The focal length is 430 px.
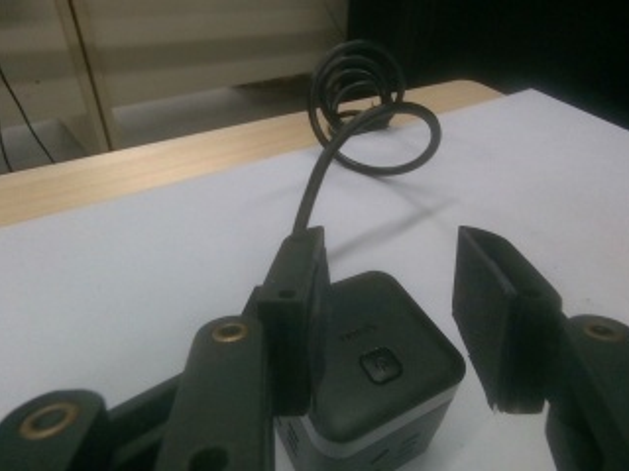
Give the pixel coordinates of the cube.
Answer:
(376, 373)

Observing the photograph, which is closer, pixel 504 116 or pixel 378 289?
pixel 378 289

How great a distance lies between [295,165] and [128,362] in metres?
0.194

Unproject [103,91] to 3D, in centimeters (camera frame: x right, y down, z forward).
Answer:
(-61.3, -42.2, 129.5)

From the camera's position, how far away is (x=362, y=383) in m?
0.140

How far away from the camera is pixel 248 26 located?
142.1cm

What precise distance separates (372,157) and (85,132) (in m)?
1.295

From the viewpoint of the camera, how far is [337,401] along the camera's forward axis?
0.442 ft

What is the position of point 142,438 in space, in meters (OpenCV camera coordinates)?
(-0.026, 0.031, 0.067)

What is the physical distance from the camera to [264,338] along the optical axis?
71mm

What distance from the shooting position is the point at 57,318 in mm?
224

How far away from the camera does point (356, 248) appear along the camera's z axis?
0.276 m

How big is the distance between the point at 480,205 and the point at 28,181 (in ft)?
1.143

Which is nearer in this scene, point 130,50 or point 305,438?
point 305,438

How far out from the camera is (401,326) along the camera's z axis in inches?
6.23

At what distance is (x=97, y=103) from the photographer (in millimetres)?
1305

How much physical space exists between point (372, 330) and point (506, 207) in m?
0.221

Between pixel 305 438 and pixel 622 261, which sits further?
pixel 622 261
